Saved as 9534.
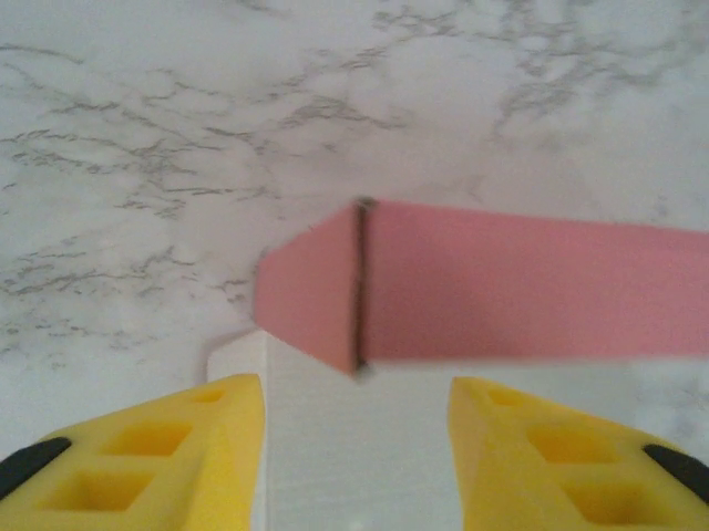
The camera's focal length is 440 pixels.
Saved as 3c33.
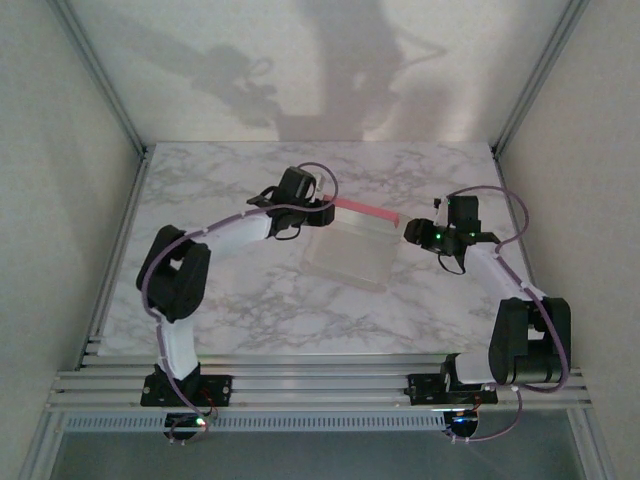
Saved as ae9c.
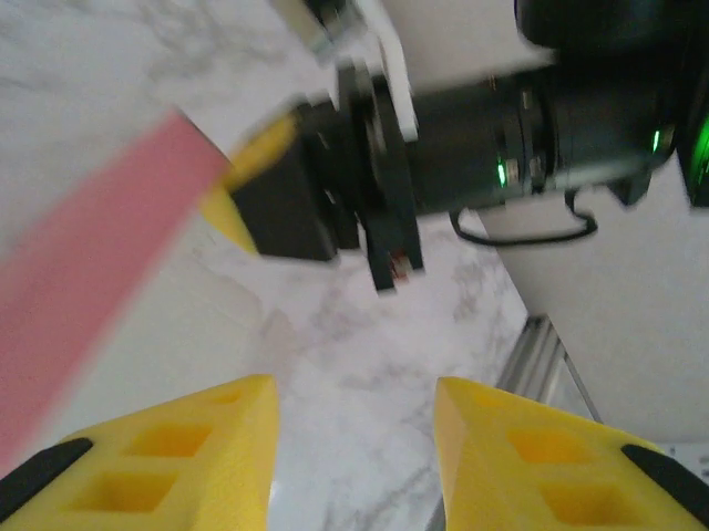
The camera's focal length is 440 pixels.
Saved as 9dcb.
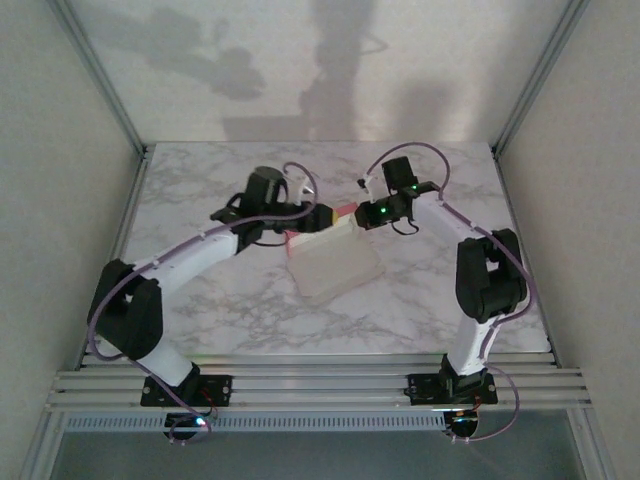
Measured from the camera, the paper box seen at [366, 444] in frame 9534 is 19 cm away.
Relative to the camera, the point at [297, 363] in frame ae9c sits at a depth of 34 cm.
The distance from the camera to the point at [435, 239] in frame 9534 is 8 cm.
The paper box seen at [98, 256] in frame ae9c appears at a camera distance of 14 cm.
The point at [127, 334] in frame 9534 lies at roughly 17 cm from the camera.
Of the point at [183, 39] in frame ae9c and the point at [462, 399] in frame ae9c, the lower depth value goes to the point at [462, 399] in frame ae9c.
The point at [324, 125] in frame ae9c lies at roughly 17 cm from the camera.
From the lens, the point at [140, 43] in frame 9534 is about 19 cm away.
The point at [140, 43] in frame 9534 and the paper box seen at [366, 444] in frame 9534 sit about 21 cm from each other.
